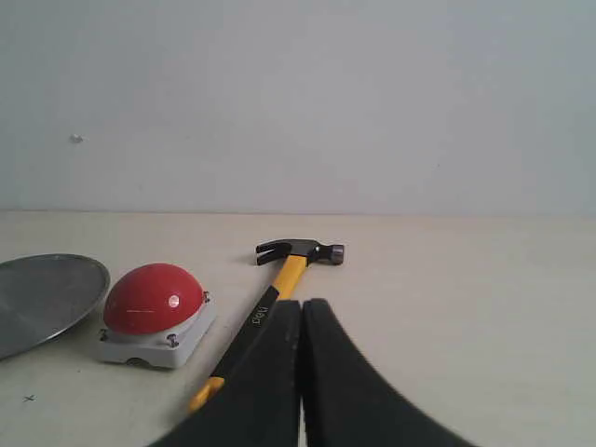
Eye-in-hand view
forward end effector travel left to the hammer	330 millimetres
